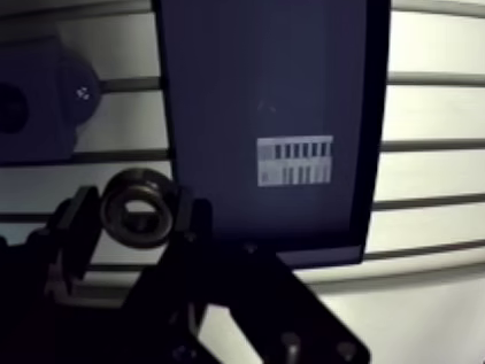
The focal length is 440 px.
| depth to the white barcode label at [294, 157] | 0.29 meters. |
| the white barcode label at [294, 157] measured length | 0.05 meters. |
